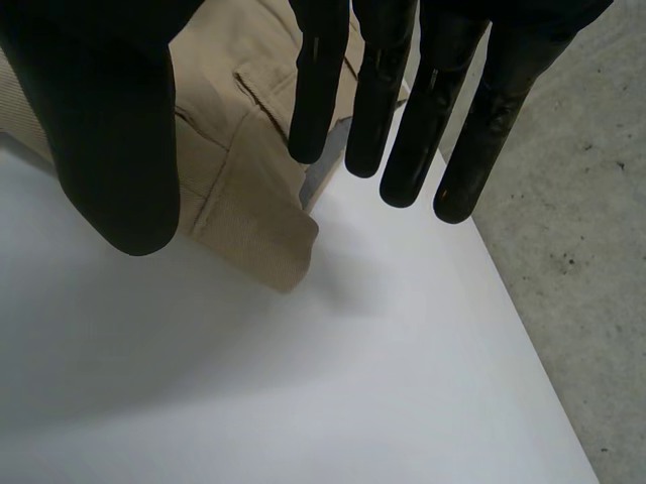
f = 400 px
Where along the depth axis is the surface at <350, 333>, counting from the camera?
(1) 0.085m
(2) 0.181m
2
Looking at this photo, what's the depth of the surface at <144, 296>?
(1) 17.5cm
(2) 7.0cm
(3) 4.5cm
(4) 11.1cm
4
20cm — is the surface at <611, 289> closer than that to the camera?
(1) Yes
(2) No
2
